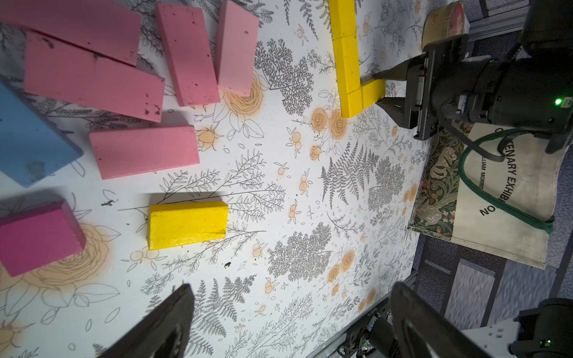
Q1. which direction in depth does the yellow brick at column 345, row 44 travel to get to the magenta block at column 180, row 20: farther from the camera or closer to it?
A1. closer

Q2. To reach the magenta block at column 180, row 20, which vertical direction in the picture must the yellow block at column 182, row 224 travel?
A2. up

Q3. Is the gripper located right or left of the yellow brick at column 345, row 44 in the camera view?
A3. left

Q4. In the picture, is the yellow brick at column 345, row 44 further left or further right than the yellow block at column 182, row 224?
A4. right

